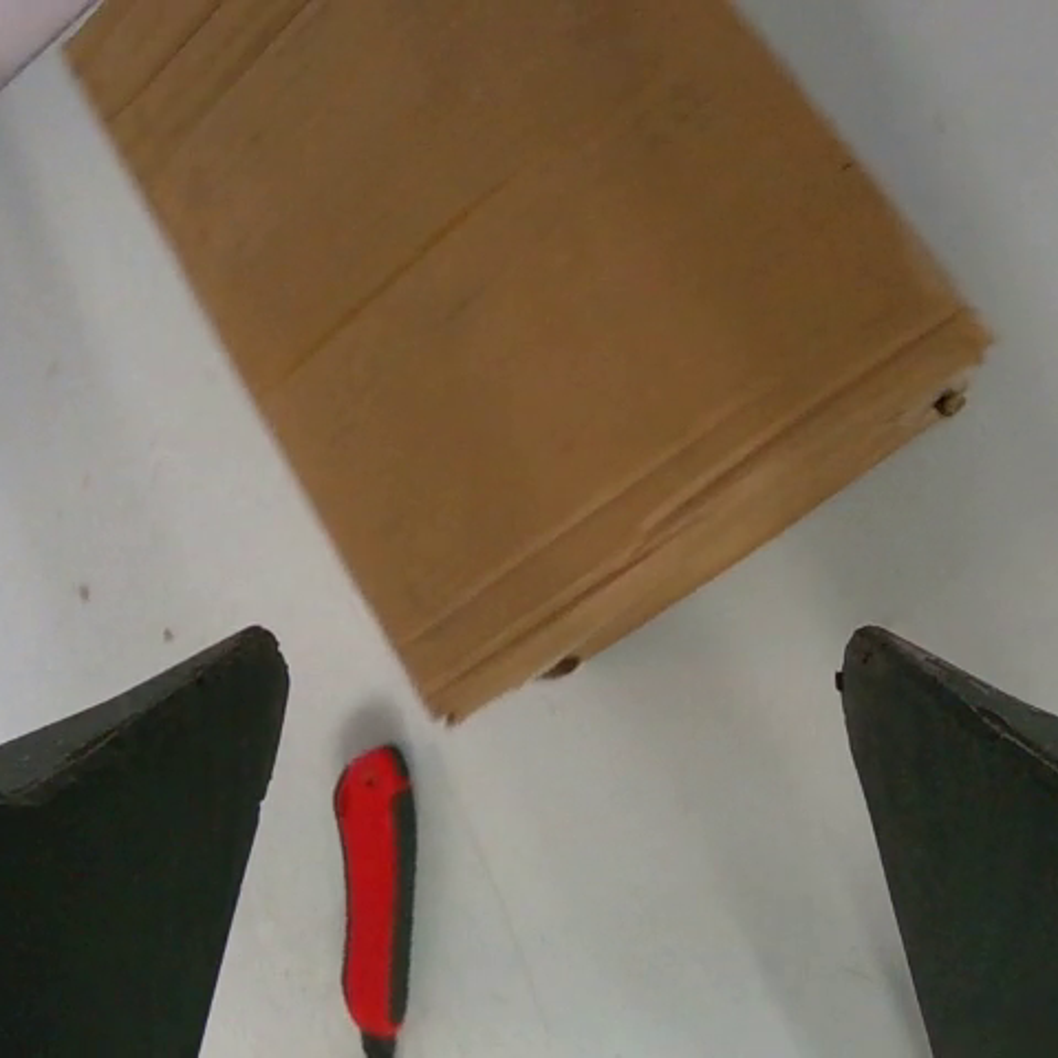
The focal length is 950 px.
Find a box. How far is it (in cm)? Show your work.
Position in the image: (591, 318)
Endpoints: (250, 386), (783, 75)
Apparent size = √((783 − 250)² + (386 − 75)²) = 617 px
Actual size ≈ 20.0 cm
Distance from the camera = focal length × actual size ÷ apparent size = 950 × 20.0 ÷ 617 = 30.8 cm
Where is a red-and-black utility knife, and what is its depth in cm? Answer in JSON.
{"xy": [378, 821], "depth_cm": 44.7}
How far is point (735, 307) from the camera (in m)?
0.272
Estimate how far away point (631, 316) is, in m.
0.283
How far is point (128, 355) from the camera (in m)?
0.535
